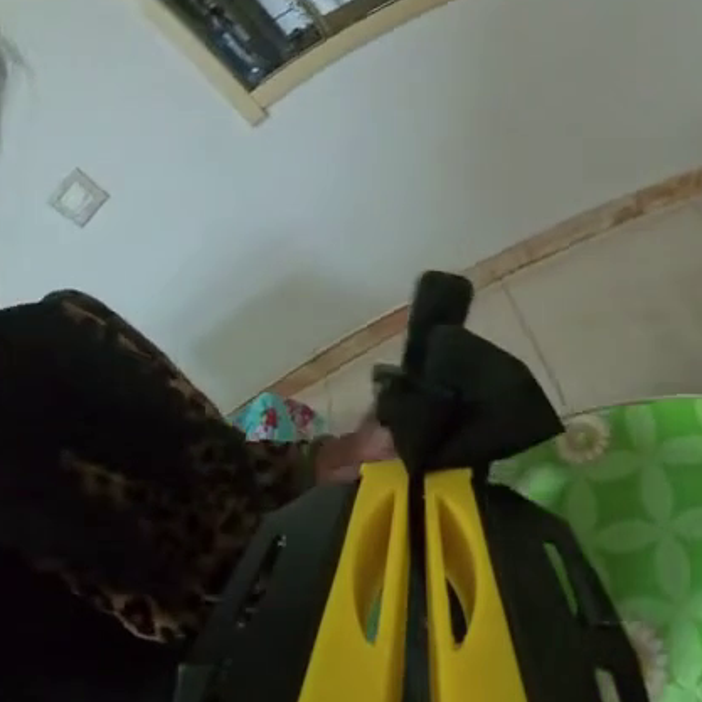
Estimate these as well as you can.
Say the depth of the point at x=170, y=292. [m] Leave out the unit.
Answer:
1.892
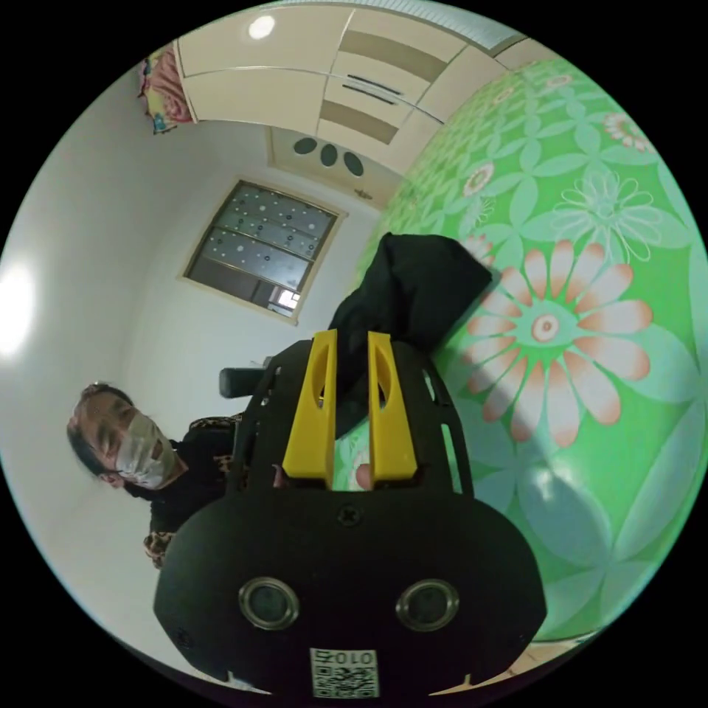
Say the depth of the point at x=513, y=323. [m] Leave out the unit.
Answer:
0.115
